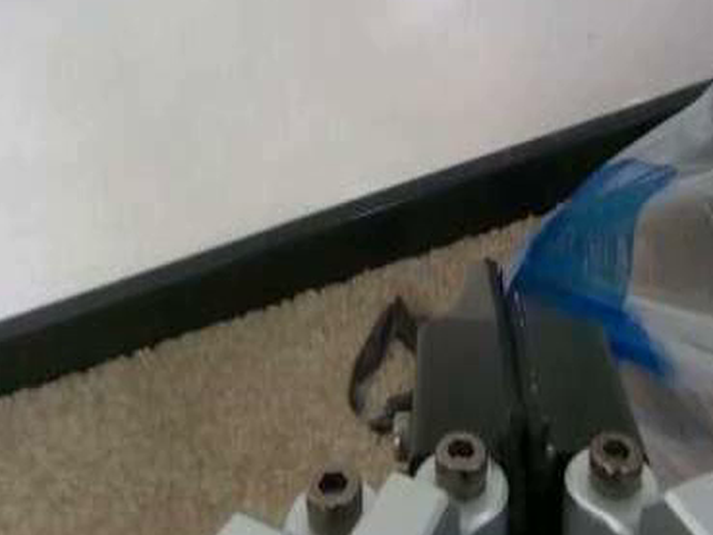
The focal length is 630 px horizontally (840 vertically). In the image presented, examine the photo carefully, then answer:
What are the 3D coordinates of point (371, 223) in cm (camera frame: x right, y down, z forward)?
(1.2, -2.1, 41.4)

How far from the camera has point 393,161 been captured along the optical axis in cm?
39.7

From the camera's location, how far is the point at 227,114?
359 millimetres

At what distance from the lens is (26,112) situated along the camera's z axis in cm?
34.3

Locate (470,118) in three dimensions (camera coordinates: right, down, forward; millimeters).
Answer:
(71, -69, 384)

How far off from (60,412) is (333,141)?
236mm

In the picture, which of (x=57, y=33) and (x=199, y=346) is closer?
(x=57, y=33)

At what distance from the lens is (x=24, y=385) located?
0.46 metres

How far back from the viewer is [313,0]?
0.32 meters

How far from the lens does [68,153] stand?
1.189ft

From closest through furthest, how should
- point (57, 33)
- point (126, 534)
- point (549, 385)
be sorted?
point (549, 385), point (57, 33), point (126, 534)

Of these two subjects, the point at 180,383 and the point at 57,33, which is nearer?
the point at 57,33

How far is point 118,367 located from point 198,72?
0.19 m

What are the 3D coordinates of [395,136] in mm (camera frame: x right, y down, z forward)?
(25, -59, 384)

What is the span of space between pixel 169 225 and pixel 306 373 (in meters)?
0.11

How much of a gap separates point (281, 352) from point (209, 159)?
11.0 cm

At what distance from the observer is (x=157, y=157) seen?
0.37 metres

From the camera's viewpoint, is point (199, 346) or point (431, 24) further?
point (199, 346)

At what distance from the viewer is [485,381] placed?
4.19 inches

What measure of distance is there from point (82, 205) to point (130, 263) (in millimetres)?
45

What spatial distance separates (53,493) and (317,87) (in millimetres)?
260

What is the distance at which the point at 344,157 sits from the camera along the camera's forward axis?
0.39 m

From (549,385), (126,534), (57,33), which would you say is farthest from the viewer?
(126,534)
